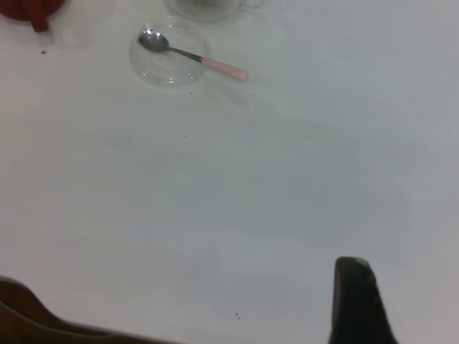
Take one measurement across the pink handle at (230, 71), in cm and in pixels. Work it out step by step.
True span ≈ 5.5 cm
Edges: (203, 59), (247, 78)
Apparent span = √((247 - 203)² + (78 - 59)²) = 48 px
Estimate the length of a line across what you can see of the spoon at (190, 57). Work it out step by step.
True span ≈ 12.3 cm
Edges: (140, 34), (239, 80)
Apparent span = √((239 - 140)² + (80 - 34)²) = 109 px
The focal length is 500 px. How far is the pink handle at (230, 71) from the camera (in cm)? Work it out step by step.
Distance = focal length · true span / apparent span = 500 · 5.5 / 48 = 57.3 cm
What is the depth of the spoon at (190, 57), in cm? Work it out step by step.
Distance = focal length · true span / apparent span = 500 · 12.3 / 109 = 56.4 cm
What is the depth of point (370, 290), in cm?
10.7
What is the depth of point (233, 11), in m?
0.611
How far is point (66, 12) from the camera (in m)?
0.584
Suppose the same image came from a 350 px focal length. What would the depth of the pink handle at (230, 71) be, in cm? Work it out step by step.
Distance = focal length · true span / apparent span = 350 · 5.5 / 48 = 40.1 cm
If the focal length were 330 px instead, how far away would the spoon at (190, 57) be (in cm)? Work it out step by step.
Distance = focal length · true span / apparent span = 330 · 12.3 / 109 = 37.2 cm
